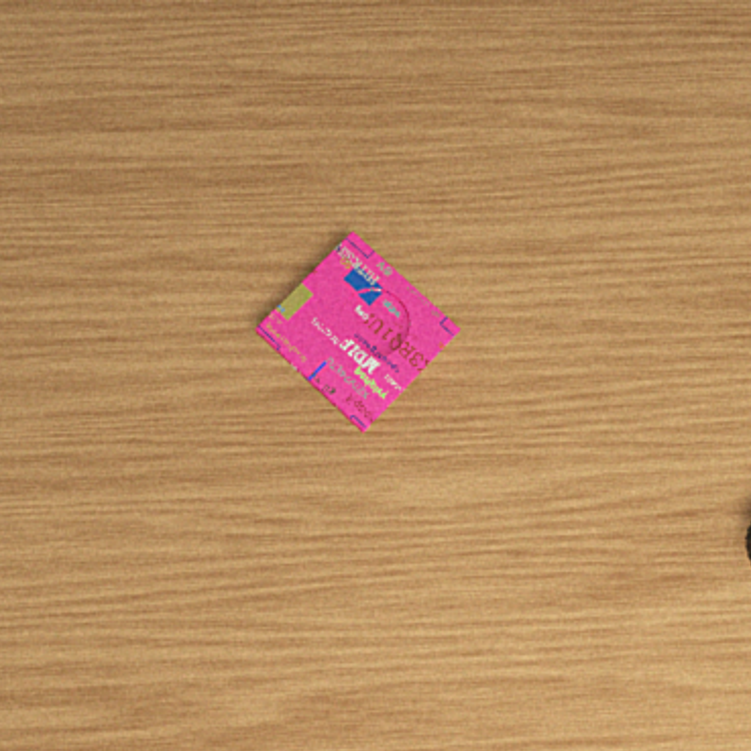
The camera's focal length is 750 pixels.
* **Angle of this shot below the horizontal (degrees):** 78
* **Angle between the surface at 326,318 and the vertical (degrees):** 90
